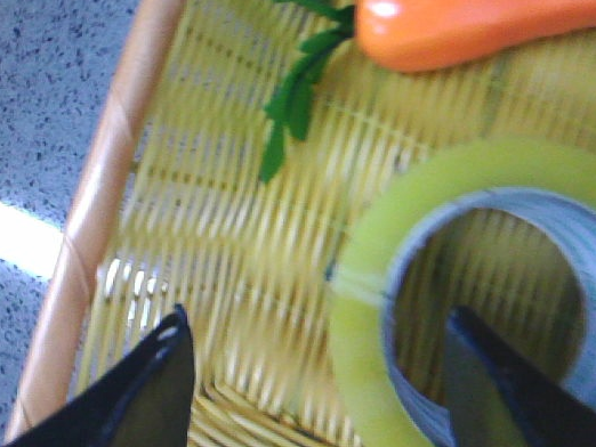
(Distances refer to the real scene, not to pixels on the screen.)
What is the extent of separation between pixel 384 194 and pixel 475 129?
70mm

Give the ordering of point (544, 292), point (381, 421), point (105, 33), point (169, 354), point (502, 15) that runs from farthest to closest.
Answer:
point (105, 33), point (544, 292), point (502, 15), point (381, 421), point (169, 354)

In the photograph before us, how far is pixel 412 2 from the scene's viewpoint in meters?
0.178

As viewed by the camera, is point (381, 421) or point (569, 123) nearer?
point (381, 421)

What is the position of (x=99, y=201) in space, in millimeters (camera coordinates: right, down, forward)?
(-57, -6, 163)

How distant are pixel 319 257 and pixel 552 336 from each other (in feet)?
0.295

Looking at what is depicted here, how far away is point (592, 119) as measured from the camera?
0.208 meters

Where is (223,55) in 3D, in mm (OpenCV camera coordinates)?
(-25, -57, 187)

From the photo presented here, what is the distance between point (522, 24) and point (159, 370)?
16.2 centimetres

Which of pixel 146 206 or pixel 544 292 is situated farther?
pixel 544 292

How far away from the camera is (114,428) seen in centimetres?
7.7

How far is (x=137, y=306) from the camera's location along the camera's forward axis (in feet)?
0.596

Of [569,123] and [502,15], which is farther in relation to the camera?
[569,123]

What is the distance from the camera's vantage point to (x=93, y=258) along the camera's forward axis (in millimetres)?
165

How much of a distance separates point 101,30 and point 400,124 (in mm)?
131

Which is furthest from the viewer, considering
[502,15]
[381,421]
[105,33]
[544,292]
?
[105,33]

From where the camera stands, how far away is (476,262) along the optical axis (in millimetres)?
209

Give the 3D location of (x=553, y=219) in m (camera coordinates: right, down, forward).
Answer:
(0.081, -0.001, 0.176)

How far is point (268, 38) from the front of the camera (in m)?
0.202

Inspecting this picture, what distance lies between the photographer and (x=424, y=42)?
18.4 centimetres

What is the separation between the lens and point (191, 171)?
0.621ft

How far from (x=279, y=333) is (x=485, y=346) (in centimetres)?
12.5

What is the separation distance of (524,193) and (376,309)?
5.6 centimetres
